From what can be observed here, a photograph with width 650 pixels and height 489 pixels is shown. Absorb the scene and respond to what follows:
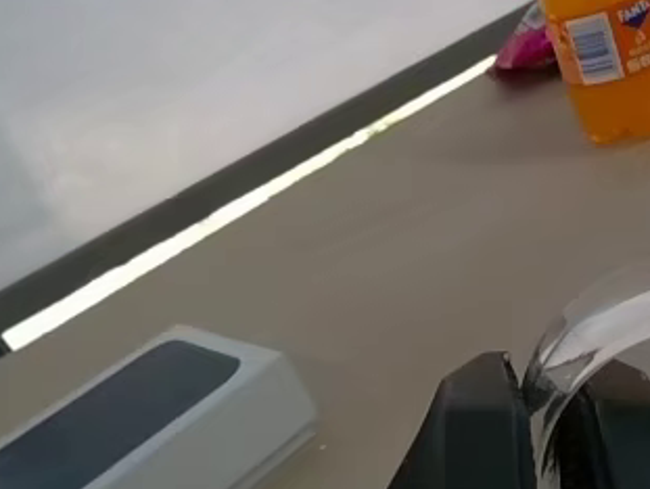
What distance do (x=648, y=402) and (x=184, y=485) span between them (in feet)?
0.643

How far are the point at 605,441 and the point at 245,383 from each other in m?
0.198

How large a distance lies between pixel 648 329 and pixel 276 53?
0.690 metres

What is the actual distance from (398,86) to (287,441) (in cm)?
60.0

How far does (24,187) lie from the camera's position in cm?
65.1

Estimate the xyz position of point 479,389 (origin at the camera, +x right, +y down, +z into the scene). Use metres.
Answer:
(0.015, 0.014, 0.079)

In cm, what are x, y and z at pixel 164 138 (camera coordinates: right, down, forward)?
(-12.7, -8.4, 70.0)

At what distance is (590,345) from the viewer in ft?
0.258

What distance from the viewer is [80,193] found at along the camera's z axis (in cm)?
67.3

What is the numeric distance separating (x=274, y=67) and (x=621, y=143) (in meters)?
0.413

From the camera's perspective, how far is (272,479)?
254 millimetres

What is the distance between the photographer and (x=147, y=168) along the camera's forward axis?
69.6cm

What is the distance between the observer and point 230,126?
2.388 ft

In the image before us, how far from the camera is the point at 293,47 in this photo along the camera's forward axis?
0.748 metres

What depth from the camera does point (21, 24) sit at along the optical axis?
638 millimetres

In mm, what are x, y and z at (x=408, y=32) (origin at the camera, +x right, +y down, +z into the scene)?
(82, -204, 808)

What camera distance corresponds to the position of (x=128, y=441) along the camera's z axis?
25.7cm

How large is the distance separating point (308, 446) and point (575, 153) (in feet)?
0.711
